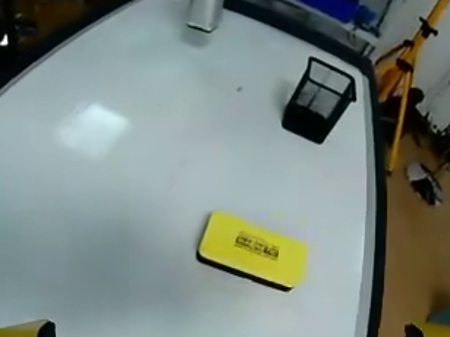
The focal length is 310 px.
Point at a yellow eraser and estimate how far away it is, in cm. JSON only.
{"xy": [249, 252], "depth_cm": 29.9}
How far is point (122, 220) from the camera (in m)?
0.31
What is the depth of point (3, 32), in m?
1.33
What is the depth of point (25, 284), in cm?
24.0
